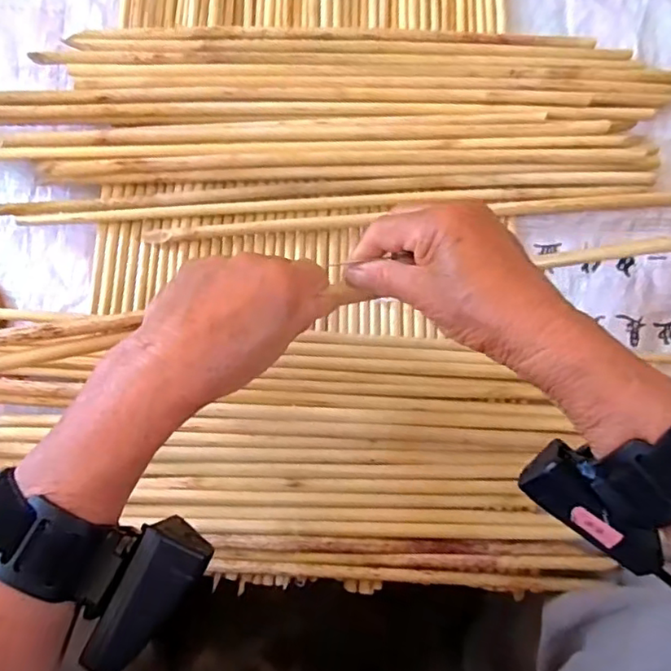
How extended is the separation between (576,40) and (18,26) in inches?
17.89

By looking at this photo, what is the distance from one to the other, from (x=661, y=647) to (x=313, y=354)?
26.2cm

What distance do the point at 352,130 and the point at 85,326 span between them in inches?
9.73

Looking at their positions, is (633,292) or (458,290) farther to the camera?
(633,292)

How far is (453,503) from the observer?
41.8cm

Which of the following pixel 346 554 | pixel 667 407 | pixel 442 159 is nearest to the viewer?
pixel 667 407

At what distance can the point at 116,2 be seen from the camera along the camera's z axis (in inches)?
18.52

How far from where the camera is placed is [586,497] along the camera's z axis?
1.039 ft

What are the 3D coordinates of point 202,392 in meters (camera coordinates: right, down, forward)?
(-0.066, 0.027, 0.284)

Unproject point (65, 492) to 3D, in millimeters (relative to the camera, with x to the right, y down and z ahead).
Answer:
(-119, 68, 253)

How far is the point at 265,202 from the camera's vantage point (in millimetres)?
453

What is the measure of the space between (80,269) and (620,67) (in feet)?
1.491

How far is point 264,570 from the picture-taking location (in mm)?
395

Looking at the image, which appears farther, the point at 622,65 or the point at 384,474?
the point at 622,65

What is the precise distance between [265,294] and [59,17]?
35.3 cm

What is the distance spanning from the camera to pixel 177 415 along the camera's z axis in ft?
0.912

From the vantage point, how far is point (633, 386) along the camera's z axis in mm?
280

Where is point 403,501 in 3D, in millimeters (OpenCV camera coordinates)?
(43, 111, 413)

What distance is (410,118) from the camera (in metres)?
0.452

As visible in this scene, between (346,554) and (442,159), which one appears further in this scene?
(442,159)

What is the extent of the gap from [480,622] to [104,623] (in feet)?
1.681

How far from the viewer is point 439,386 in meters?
0.433

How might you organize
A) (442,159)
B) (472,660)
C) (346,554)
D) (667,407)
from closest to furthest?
(667,407)
(346,554)
(442,159)
(472,660)
